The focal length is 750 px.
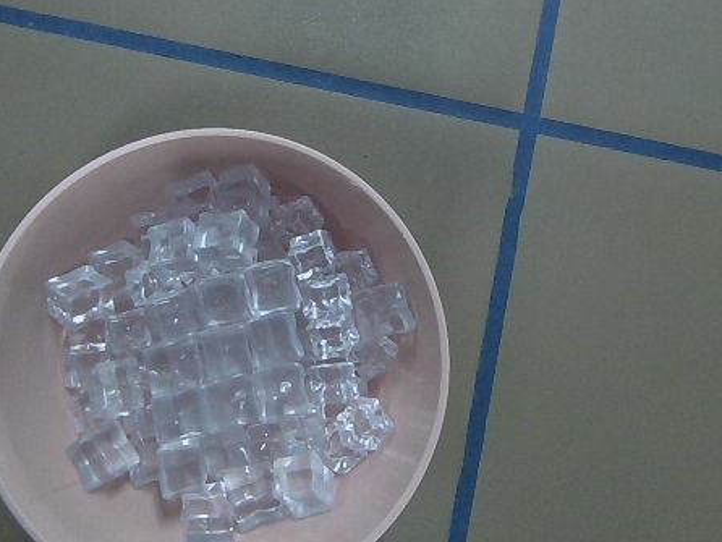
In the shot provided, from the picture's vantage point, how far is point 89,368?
1.197 feet

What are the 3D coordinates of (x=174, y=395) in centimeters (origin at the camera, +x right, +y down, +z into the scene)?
(-8.9, 5.9, 35.5)

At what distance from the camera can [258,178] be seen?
0.36 meters

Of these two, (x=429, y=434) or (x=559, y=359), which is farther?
(x=559, y=359)

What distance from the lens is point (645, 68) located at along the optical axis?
17.27 inches

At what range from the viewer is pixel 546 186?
431 millimetres

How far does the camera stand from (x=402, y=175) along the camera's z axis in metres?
0.42

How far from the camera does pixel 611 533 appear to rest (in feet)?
1.40

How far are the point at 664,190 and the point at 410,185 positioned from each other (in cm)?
14.8

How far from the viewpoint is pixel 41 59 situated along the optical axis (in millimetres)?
411

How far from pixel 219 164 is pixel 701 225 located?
278 millimetres

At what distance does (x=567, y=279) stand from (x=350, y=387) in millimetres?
146

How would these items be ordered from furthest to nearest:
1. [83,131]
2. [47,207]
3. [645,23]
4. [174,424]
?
[645,23] > [83,131] > [174,424] > [47,207]

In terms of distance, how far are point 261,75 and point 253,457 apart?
0.21m

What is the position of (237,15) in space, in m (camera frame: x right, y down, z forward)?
(-0.071, -0.147, 0.421)

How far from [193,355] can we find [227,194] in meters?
0.08

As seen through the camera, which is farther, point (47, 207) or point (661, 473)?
point (661, 473)

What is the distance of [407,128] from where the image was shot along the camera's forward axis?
426 millimetres

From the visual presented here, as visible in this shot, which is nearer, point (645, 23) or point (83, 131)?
point (83, 131)

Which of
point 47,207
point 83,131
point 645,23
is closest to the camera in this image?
point 47,207

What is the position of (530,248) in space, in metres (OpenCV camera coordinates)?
(0.096, -0.013, 0.429)

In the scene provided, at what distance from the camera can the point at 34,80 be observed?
410 mm

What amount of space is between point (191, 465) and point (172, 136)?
0.15m
